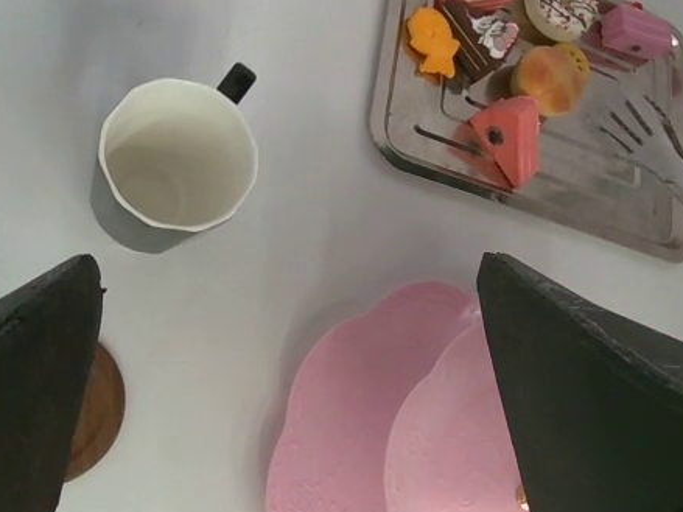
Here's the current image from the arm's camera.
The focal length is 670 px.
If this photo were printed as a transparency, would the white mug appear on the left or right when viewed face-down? right
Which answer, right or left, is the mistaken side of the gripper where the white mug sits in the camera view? right
